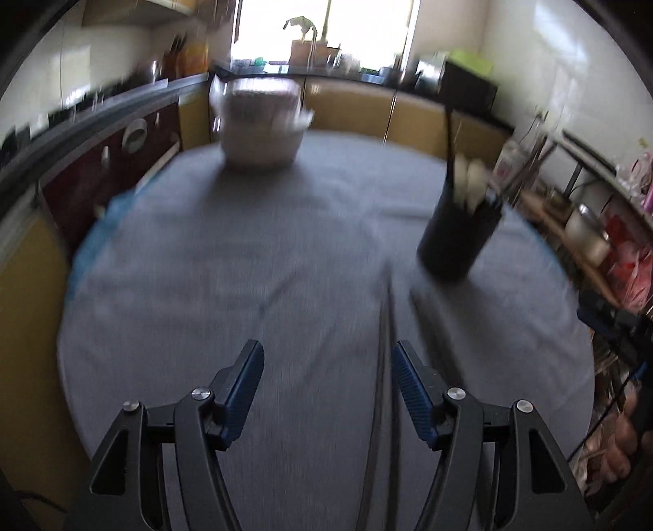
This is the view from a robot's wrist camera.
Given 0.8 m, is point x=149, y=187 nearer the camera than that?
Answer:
yes
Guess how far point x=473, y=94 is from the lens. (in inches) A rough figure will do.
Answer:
~40 in
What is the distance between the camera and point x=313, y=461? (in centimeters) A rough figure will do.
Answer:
~14 cm
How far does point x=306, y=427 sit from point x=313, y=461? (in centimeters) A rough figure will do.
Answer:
~3 cm
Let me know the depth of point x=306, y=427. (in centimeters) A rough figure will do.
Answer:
~16 cm
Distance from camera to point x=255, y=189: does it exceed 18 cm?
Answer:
yes
